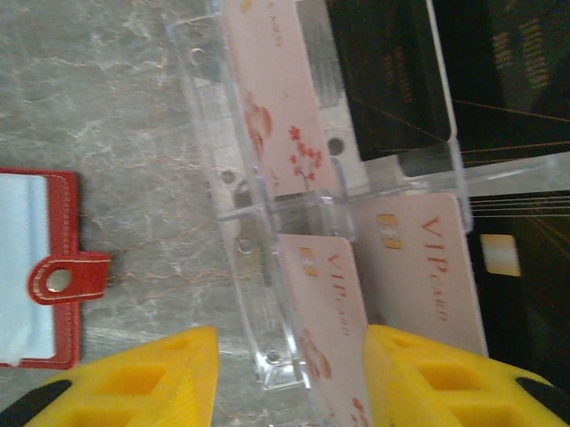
Would it be wrong to say the part of the red card holder seen at (87, 267) is in the right half of the picture?
1: yes
2: no
=> 1
To push the red card holder seen at (87, 267) off the farther of the photo's left and right edges, which side of it do I poke, left or right?
1: left
2: right
=> 1
